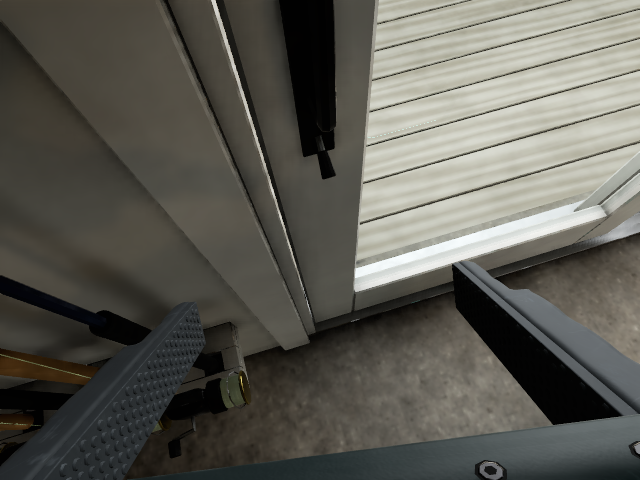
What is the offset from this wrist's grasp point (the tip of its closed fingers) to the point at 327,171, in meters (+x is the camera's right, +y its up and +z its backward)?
(0.004, 0.100, -0.196)

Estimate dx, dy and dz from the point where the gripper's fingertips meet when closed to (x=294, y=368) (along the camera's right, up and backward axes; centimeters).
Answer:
(-7.4, -32.7, -92.8)

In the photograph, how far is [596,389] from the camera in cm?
9.4

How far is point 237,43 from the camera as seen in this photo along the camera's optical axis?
0.956 feet

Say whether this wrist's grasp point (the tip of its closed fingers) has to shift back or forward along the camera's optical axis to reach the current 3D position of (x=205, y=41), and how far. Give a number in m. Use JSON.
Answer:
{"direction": "forward", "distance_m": 0.049}

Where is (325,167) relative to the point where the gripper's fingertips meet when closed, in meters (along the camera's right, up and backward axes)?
(0.003, 0.104, -0.195)

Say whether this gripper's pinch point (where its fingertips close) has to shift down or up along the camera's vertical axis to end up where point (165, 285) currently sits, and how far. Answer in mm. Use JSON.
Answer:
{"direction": "down", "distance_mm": 31}

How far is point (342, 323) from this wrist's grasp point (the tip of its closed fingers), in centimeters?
97.1

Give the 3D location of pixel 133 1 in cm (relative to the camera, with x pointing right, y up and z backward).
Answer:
(-9.4, 12.0, -20.4)

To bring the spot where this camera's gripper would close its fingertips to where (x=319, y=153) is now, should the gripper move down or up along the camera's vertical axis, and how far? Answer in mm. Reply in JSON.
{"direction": "up", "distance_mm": 118}

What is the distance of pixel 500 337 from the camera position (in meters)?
0.149

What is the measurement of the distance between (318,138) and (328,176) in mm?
39

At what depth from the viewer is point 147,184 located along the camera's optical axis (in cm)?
33.4

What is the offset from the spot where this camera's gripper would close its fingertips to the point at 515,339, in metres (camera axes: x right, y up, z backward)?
(0.062, -0.001, 0.070)

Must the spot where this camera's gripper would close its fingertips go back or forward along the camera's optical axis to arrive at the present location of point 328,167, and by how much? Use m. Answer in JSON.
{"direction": "forward", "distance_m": 0.196}

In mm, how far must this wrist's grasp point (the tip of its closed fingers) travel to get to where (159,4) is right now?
177

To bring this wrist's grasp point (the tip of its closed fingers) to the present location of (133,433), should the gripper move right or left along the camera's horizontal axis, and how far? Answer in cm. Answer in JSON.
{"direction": "left", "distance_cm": 6.4}

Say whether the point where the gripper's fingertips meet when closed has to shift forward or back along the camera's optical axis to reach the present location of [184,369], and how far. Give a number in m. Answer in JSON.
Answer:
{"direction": "back", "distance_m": 0.028}
